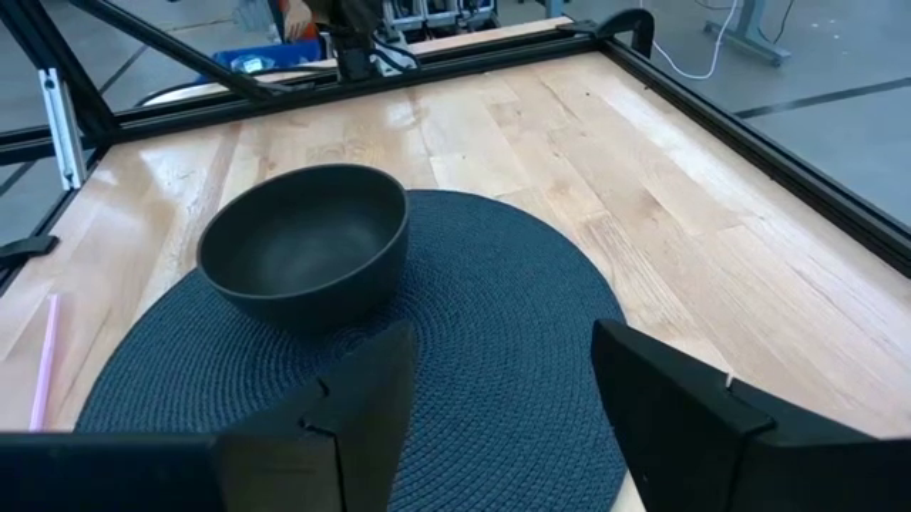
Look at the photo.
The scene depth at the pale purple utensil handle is 0.335m.
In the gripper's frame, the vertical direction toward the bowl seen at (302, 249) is down.
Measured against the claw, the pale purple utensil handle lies left.
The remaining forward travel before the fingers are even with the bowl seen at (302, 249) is 0.270m.
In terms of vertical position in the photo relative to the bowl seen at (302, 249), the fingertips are further down.
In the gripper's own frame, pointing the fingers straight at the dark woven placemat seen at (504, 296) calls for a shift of 0.024m to the right and 0.094m down.
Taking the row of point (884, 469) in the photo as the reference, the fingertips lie above it.
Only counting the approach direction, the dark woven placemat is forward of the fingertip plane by 0.222m.
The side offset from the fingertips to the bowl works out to 0.142m to the left.
